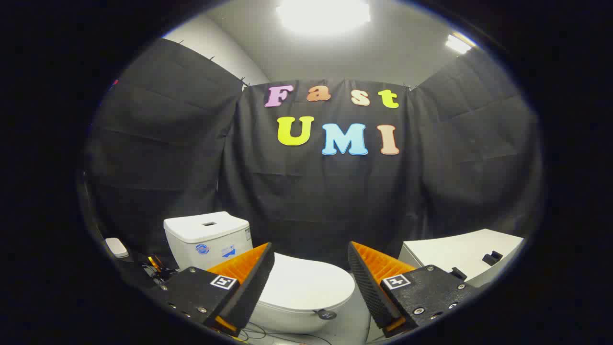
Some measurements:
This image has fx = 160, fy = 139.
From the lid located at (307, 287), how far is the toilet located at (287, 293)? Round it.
7cm
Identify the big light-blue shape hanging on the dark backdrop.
It is a letter M.
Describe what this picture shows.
A fisheye view shows an open gripper in front of a white toilet, with black curtains behind it and colorful letters hung on them.
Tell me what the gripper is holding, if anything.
The gripper's jaws are open and it isn't holding anything.
